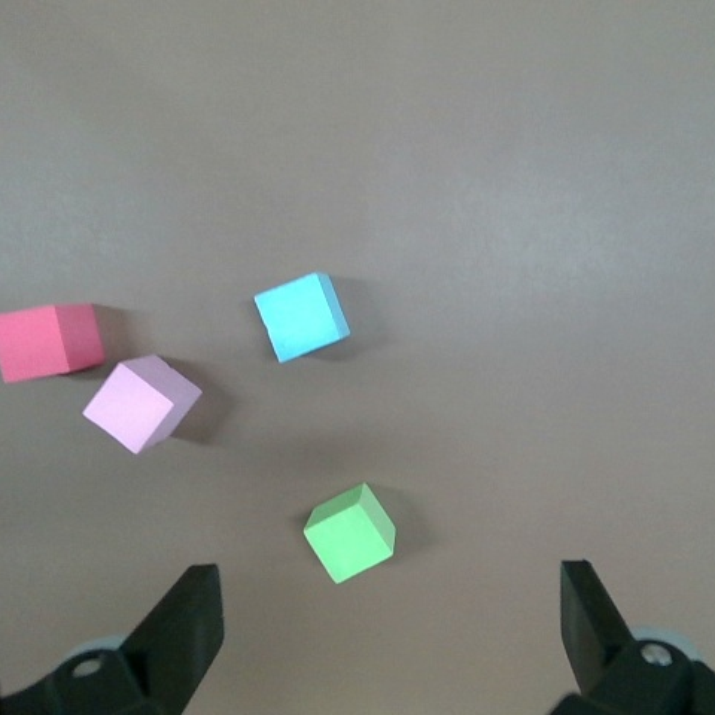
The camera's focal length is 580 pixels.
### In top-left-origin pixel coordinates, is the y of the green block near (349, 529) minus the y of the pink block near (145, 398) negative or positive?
Positive

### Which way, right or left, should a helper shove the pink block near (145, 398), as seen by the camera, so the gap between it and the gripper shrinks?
Right

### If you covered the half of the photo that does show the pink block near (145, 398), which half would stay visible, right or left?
Right

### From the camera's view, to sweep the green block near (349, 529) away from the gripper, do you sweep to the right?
No

